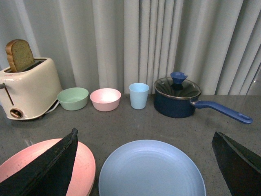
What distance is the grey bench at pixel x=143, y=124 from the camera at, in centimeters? 54.1 centimeters.
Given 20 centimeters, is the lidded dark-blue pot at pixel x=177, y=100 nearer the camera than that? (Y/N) N.
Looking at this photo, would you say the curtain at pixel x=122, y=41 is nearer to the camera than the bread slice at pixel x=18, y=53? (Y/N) N.
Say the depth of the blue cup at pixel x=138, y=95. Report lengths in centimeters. 58.5 centimeters.
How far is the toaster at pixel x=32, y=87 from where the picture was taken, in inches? 20.0 inches.
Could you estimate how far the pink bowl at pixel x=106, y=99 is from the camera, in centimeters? 66.7 centimeters.
